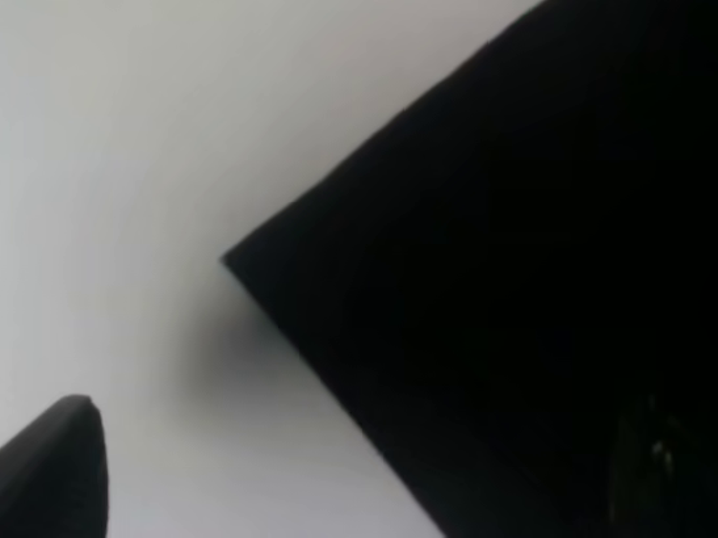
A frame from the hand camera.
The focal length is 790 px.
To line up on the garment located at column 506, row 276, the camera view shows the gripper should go up.
